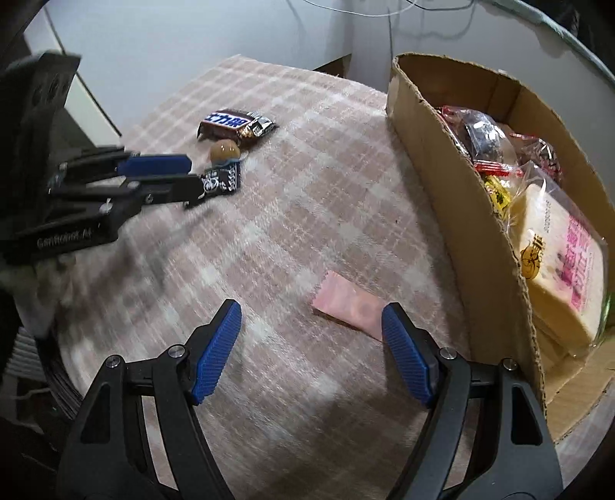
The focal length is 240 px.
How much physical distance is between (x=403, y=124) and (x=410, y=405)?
0.179 metres

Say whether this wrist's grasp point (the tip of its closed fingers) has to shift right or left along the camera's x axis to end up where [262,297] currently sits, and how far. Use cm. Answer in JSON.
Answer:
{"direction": "left", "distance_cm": 2.7}

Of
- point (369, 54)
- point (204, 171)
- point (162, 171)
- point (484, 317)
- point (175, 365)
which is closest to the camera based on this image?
point (175, 365)

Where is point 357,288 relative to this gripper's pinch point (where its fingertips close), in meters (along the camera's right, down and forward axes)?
(0.025, -0.012, -0.002)

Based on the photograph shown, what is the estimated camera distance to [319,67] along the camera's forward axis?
492mm

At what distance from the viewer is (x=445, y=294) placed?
0.119 meters

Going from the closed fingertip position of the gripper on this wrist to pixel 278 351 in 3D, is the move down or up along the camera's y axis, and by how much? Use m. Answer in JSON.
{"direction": "down", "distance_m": 0.021}

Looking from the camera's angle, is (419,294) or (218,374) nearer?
(218,374)

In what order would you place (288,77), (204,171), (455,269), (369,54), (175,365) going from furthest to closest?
(369,54) → (288,77) → (204,171) → (455,269) → (175,365)

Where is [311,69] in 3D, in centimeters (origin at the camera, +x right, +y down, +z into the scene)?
(0.7, -43.3, 47.5)

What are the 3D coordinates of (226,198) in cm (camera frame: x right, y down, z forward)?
(-5.9, -3.2, 16.3)

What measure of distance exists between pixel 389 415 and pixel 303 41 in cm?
62.8

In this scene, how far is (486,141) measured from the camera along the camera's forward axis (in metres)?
0.124

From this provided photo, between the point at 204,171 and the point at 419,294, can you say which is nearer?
the point at 419,294

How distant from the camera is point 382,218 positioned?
143 millimetres

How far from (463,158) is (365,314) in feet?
0.299

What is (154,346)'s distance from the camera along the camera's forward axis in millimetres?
120

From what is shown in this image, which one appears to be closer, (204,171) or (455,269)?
(455,269)

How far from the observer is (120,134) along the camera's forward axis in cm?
25.3

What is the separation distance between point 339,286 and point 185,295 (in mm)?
96

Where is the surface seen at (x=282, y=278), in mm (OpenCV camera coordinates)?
(-15, 20, 134)

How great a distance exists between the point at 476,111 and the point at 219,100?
0.267m

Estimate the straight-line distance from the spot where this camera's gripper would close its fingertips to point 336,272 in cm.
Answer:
2.5

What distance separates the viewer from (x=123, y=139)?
0.239m

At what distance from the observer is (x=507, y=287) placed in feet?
0.210

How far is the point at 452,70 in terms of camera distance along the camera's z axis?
0.449 ft
